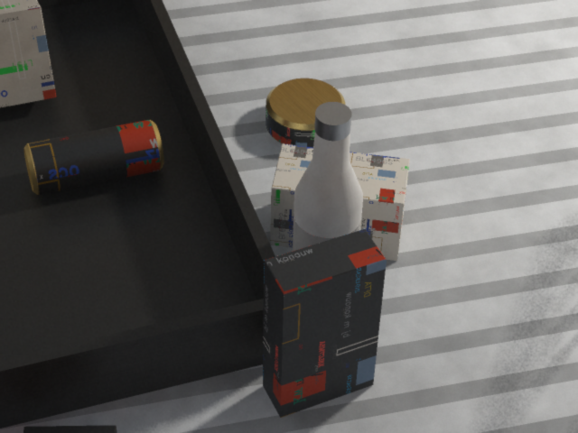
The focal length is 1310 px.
Q: Need to know if pixel (0, 82) is further from the camera than pixel (169, 347).
A: yes
Q: Need to know if the box seen at (321, 321) is further from the camera than pixel (135, 242).
A: no
Q: Need to know if the can seen at (94, 157) is further from the camera than pixel (69, 388).
A: yes
Q: Pixel (488, 80) — depth? No need to be exact.
A: 1.5 m
